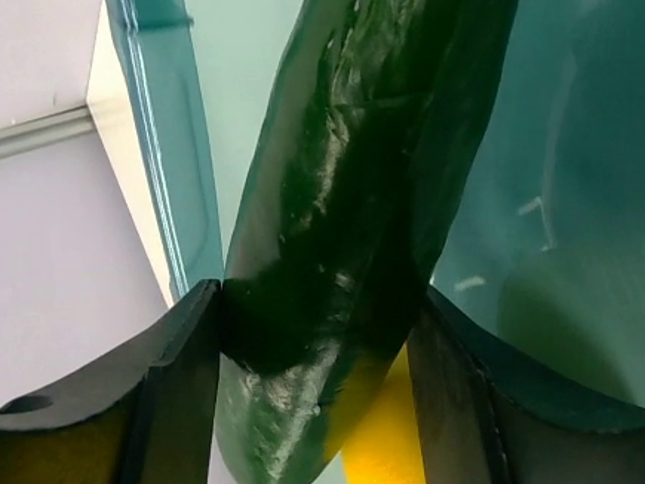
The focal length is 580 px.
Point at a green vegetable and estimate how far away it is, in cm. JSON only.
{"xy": [392, 64], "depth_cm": 8.6}
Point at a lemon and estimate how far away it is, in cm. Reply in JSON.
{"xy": [381, 449], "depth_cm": 15.7}
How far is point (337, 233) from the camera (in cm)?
10.3
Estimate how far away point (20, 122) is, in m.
0.73
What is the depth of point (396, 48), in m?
0.09
